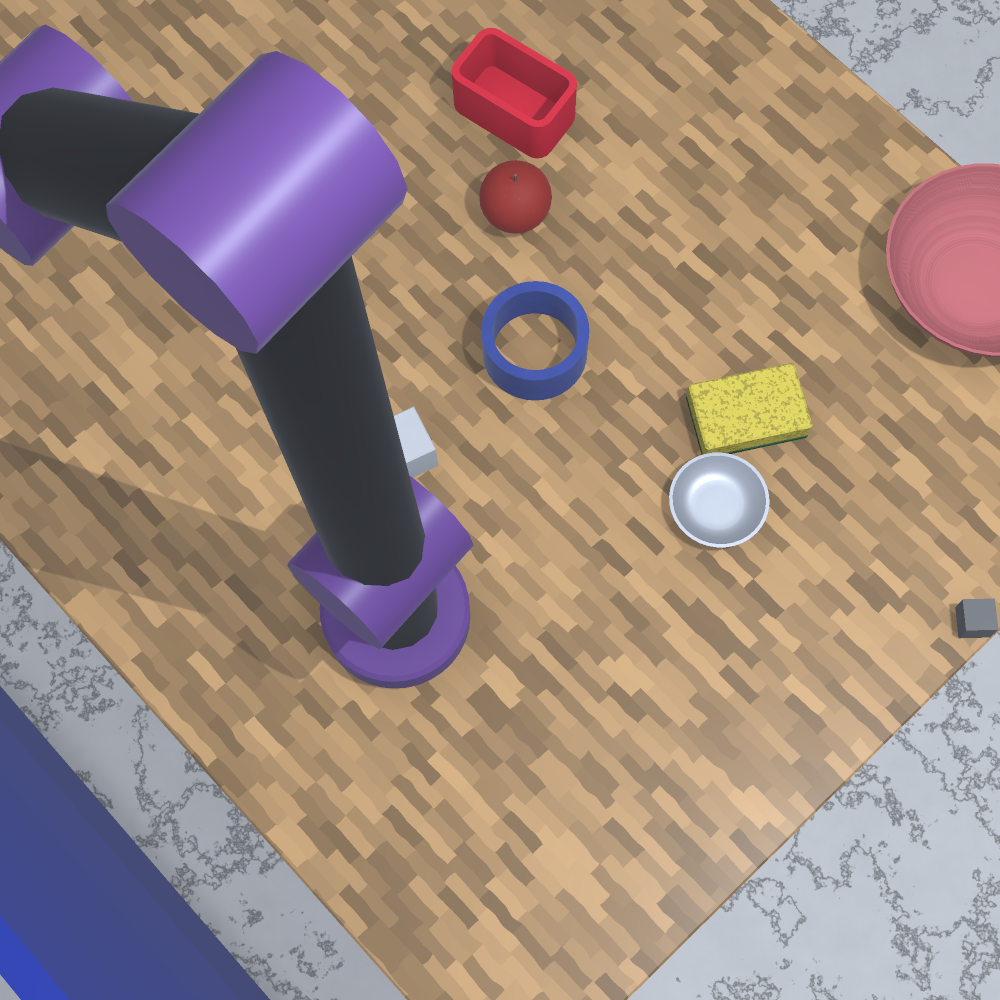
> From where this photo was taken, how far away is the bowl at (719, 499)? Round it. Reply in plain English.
154 centimeters.
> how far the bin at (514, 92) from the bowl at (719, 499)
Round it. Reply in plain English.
Approximately 45 centimeters.
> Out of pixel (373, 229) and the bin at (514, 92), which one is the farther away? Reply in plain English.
Looks like the bin at (514, 92).
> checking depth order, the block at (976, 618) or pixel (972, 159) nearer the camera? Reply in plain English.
The block at (976, 618), it seems.
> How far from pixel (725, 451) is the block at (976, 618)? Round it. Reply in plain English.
That's roughly 26 centimeters.
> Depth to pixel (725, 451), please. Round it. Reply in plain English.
The depth is 155 centimeters.
